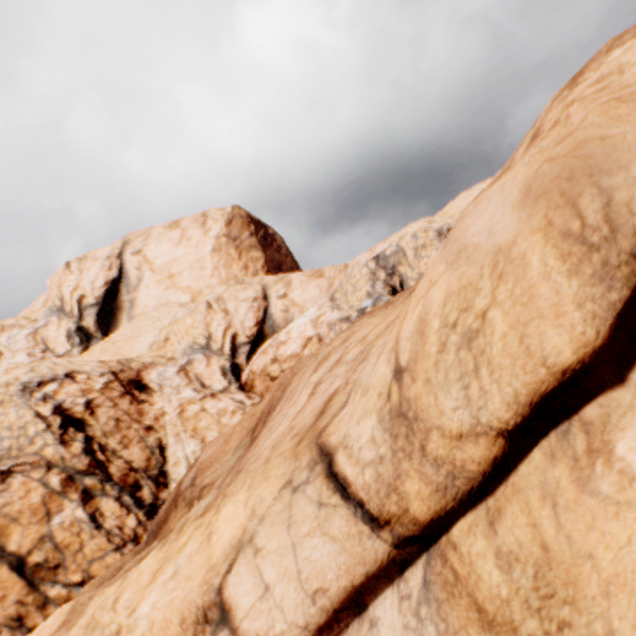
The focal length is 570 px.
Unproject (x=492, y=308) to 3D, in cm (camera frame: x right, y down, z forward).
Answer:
(195, -9, 618)

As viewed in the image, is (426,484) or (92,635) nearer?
(426,484)

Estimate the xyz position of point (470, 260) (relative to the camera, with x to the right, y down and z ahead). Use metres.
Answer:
(1.85, -0.65, 6.75)

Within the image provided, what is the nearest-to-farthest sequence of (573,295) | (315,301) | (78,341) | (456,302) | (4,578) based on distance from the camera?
(573,295) < (456,302) < (4,578) < (315,301) < (78,341)

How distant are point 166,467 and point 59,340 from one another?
4719 cm

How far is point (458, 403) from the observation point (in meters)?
6.15

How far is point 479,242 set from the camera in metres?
6.78

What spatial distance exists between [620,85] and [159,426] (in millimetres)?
35998

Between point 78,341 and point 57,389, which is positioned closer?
point 57,389

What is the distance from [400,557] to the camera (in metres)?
6.51

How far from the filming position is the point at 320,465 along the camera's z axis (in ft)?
24.1

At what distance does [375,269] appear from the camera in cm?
4274

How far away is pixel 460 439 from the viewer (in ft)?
19.9

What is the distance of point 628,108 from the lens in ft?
20.6

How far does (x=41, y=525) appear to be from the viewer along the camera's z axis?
1249 inches

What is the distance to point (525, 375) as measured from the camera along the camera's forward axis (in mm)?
5801

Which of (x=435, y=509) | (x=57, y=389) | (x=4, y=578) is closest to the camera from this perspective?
(x=435, y=509)

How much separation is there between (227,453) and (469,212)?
6.71m

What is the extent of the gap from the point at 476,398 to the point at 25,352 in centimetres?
7989

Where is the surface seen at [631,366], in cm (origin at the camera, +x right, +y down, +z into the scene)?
(363, 55, 612)

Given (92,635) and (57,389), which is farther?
(57,389)

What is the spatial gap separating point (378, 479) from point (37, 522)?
3127 cm

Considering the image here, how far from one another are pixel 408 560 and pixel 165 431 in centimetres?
3371
